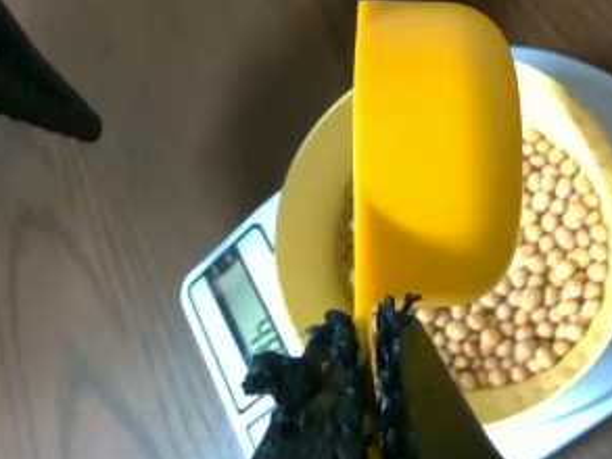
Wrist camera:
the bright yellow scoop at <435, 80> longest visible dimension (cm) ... 5.8
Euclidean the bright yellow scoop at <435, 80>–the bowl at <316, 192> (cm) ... 12.9
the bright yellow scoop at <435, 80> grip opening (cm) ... 3.0
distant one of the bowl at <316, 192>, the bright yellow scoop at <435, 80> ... bowl
